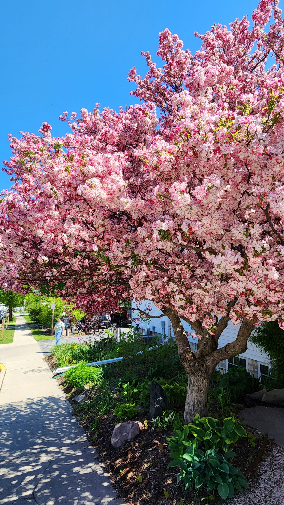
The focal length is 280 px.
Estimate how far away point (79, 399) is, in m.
6.51
